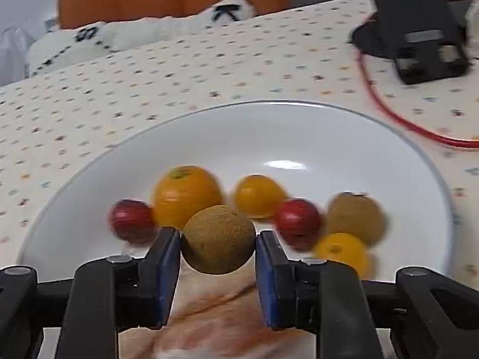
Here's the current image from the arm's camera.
Operator: Move the brown kiwi-like fruit at 356,215, not the camera: which way, horizontally, gets it centred in the image?
(A) right (B) left
Robot: (B) left
Operator: For a robot that picked up the brown kiwi-like fruit at 356,215, which way would it carry it to reach the small red fruit at 131,221, left or right in the frame?
(A) right (B) left
Robot: (B) left
Operator: Which direction, right or left, would a robot push the white plate at 317,149 to get it to the small red fruit at 131,221?
(A) right (B) left
Robot: (B) left
Operator: Is the brown kiwi-like fruit at 356,215 down or up from the white plate at 317,149, going by the image?
(A) down (B) up
Robot: (A) down
Operator: quick one: in the image, would the white plate at 317,149 go down or up to get to the small red fruit at 131,221?
(A) down (B) up
Robot: (A) down
